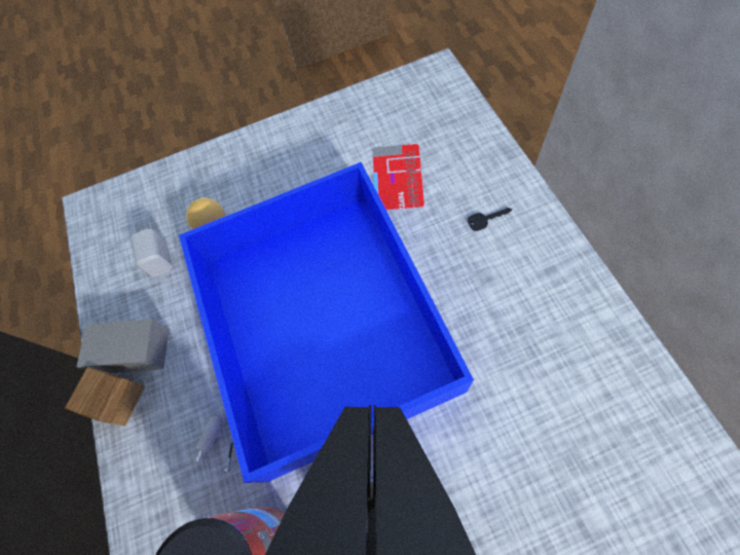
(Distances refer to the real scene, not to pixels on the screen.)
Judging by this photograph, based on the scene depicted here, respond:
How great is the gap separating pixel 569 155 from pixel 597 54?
19.6cm

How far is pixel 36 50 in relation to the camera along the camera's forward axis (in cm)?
188.8

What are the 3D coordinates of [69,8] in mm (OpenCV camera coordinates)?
(-1325, -1184, 1982)

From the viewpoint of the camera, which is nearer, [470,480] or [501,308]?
[470,480]

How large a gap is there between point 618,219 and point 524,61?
1.068m

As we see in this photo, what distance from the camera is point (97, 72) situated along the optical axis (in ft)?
5.890

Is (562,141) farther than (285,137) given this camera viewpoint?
Yes

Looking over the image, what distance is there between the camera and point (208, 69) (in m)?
1.738

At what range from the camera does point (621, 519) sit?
355 mm

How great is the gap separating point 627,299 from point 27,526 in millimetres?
827

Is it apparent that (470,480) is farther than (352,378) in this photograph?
No

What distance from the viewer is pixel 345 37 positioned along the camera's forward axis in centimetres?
165.0

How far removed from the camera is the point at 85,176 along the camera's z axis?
1.582 m

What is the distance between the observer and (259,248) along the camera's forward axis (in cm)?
48.4

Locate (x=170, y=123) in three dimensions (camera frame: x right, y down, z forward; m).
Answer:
(-0.730, -0.561, 1.643)

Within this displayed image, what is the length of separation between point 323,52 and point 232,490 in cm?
163.3

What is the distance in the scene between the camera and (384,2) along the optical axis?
159.2 centimetres
